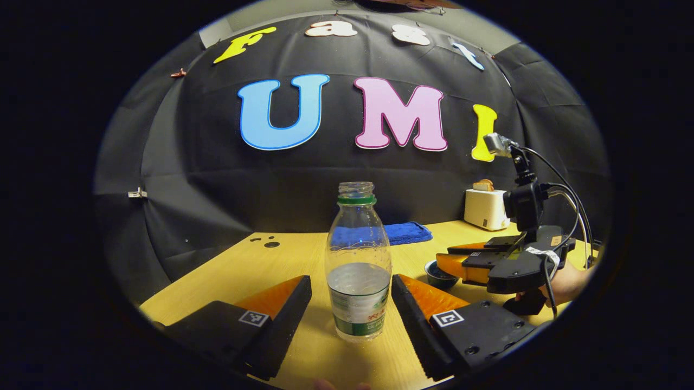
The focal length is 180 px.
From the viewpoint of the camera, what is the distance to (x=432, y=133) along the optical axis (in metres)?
0.55

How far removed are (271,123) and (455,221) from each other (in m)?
0.84

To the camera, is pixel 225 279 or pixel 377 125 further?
pixel 377 125

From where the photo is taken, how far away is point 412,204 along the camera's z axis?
622 millimetres

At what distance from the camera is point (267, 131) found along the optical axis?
470mm

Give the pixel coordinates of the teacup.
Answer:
(437, 274)

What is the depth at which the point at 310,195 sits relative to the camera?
56.5 cm

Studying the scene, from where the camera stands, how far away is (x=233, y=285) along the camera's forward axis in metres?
0.27

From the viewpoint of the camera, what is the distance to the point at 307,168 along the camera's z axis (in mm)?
534

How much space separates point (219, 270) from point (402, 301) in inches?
17.41

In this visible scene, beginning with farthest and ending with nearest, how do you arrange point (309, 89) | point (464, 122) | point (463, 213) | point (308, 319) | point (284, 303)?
point (463, 213), point (464, 122), point (309, 89), point (308, 319), point (284, 303)

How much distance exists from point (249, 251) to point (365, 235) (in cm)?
48.0

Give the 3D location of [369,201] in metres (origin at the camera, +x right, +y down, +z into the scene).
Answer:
(0.014, 0.003, 0.138)

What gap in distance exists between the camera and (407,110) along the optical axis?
0.51 m

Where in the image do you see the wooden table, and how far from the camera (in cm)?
[303,260], 42.2 cm

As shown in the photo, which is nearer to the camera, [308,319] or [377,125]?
[308,319]

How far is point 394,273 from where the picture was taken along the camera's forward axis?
34.6cm

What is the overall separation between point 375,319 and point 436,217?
2.030 ft

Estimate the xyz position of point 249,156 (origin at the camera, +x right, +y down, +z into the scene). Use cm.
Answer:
(-33.6, -15.7, 49.7)
